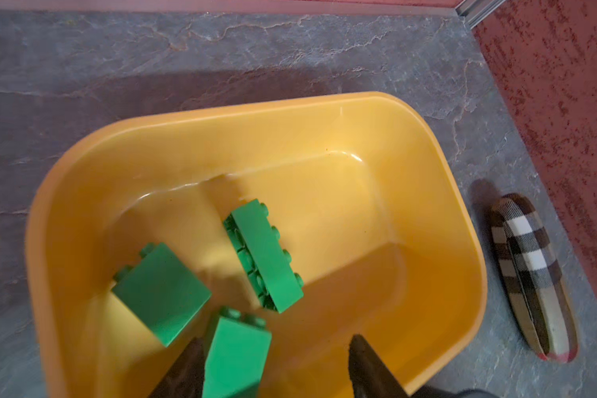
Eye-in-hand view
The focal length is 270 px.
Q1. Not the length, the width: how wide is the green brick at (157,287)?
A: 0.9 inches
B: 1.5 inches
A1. B

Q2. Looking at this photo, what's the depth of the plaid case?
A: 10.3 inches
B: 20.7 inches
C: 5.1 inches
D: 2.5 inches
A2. A

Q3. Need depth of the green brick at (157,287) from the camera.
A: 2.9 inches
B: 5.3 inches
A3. B

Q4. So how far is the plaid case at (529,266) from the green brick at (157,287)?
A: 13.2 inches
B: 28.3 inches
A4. A

